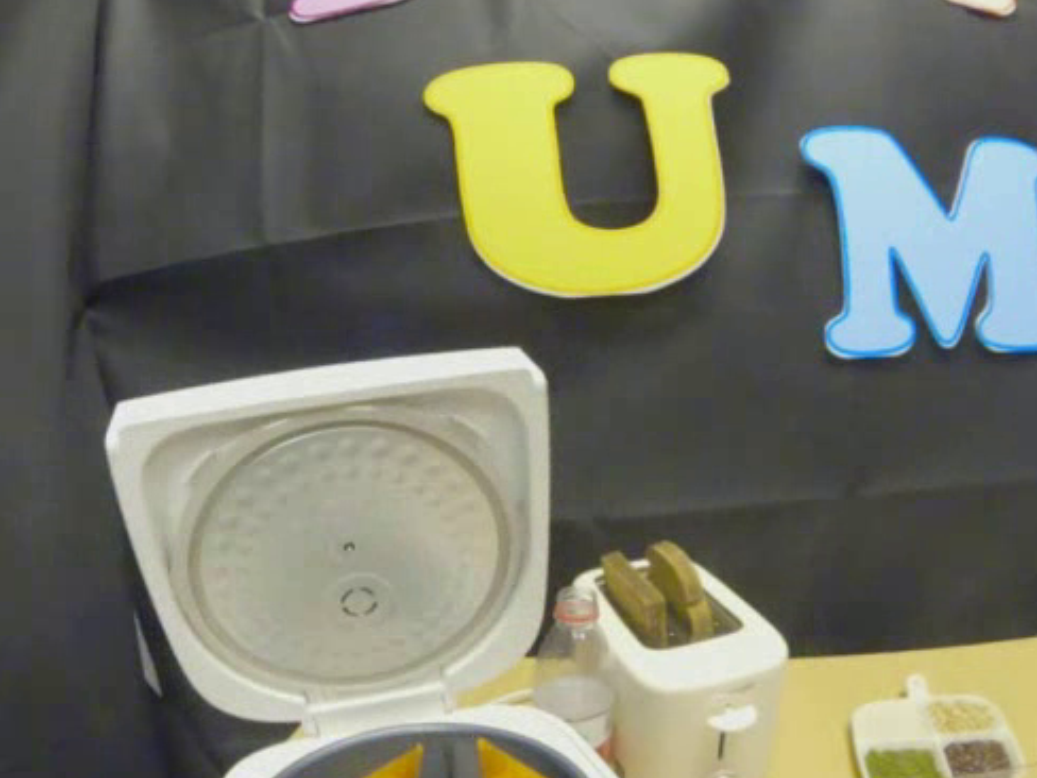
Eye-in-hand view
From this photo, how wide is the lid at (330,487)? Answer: I'd say 26.1cm.
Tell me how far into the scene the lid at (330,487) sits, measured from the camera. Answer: The lid at (330,487) sits about 39.6cm away.
